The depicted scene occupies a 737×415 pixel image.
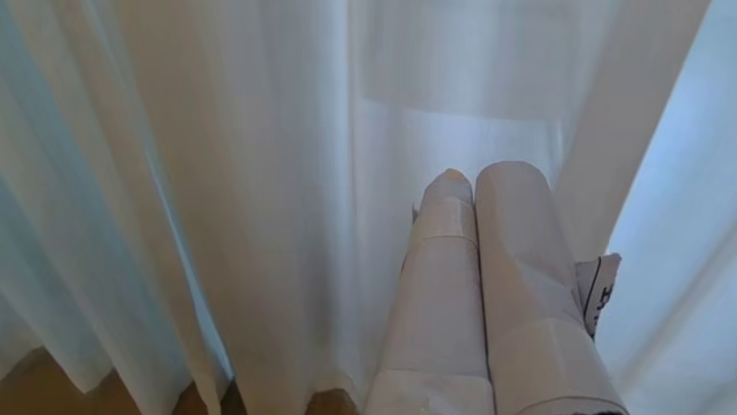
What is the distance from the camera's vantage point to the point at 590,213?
66.5 centimetres

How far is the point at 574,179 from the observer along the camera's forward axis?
25.23 inches

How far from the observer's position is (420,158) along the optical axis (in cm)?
69.0

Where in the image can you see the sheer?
(183, 122)

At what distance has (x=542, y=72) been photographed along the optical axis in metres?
0.561

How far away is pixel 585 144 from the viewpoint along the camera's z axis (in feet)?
1.962
